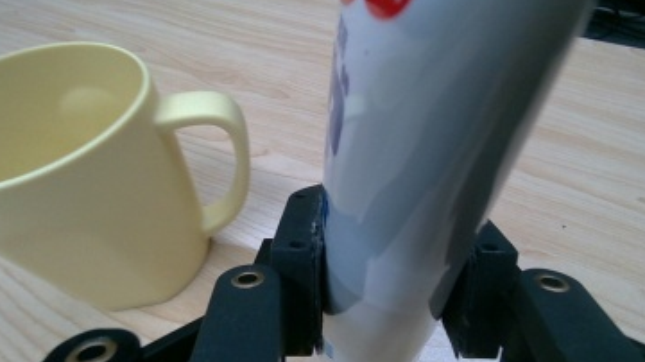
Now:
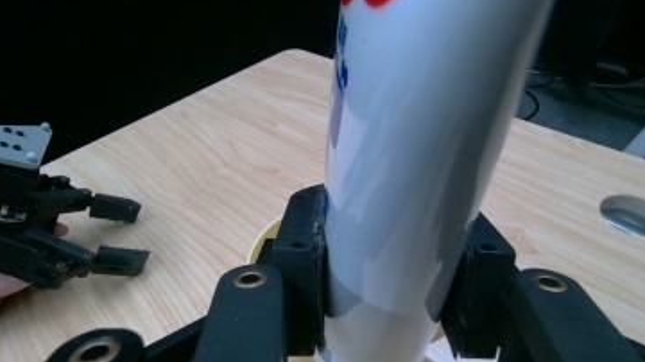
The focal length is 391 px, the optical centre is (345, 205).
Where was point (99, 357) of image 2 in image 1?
on the gripper
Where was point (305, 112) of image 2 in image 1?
[111, 13]
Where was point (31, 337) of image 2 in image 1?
out of view
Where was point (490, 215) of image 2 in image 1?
[322, 90]
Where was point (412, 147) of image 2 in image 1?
moved
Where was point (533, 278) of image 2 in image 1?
on the gripper
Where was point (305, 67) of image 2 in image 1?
out of view
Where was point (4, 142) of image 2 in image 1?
moved
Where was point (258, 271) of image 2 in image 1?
on the gripper
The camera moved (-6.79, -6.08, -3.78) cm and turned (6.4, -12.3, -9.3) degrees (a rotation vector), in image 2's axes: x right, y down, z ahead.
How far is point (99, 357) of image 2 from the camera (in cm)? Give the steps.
Same point in image 1: it moves with the camera, so can't triangulate
Depth by eye ≈ 5.5 cm
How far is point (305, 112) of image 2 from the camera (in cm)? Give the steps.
Same point in image 1: (111, 13)
Lens distortion: small
Corrected for the turn = (111, 13) rotated by (-6.4, 12.3, 9.3) degrees = (246, 54)
Shift in x = 246 − 305 = -59 px
Pixels from centre = 246 − 345 = -99 px
Depth = (focal length × move right − pixels from centre × move ahead) / shift = (391 × (-6.79) − (-99) × (-3.78)) / (-59) = (-2654.89 − 374.22) / (-59) = -3029.11 / (-59) = 51.3 cm
